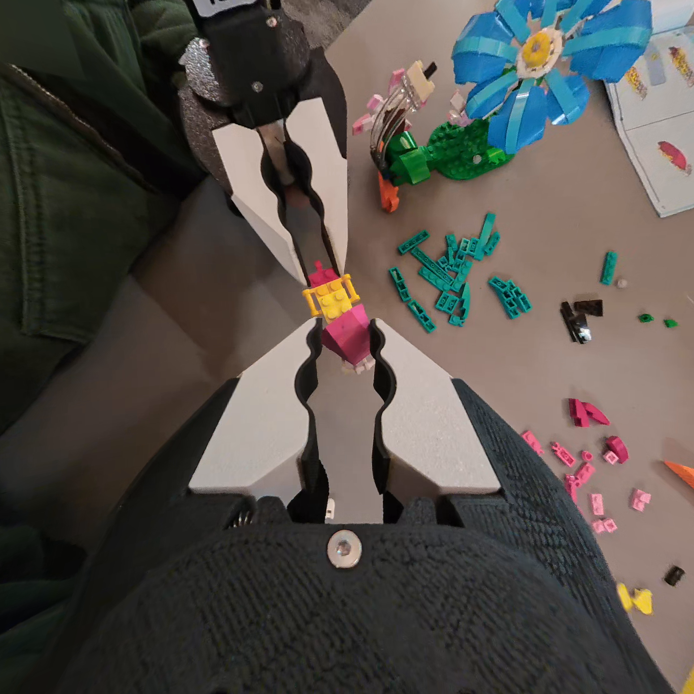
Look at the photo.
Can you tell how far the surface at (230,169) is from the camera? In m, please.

About 0.162 m.

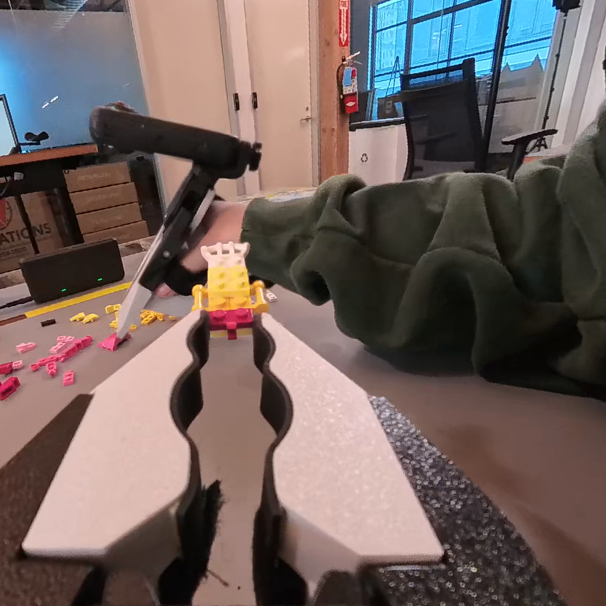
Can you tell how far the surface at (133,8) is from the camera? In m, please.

About 3.585 m.

